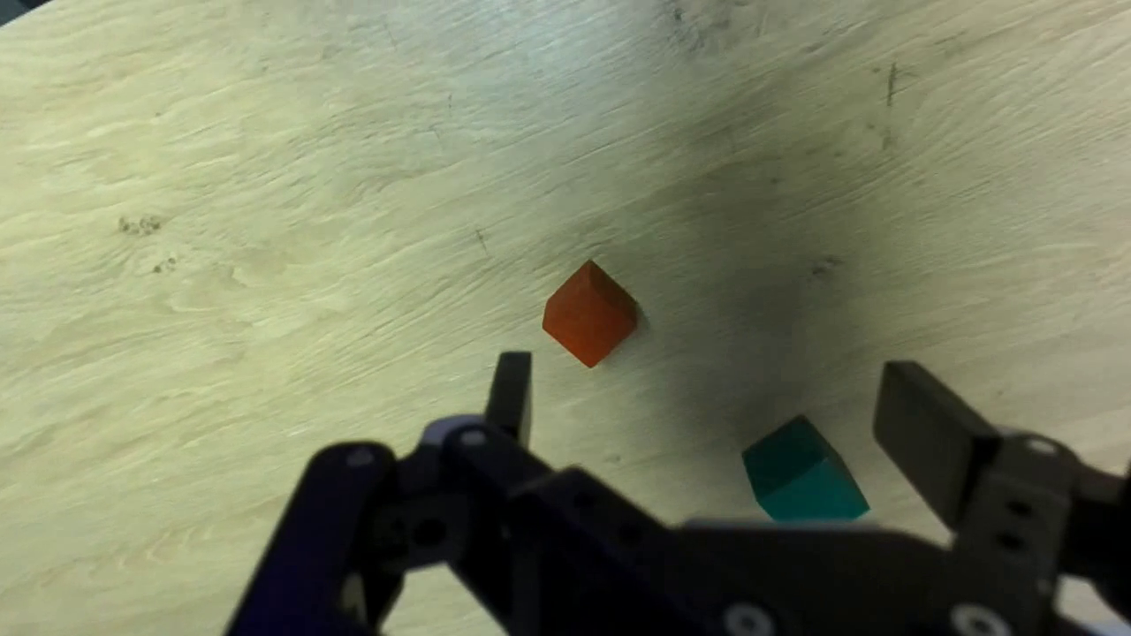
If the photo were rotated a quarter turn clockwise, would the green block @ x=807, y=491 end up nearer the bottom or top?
Bottom.
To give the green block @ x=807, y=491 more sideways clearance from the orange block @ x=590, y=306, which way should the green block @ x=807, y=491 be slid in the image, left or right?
Right.
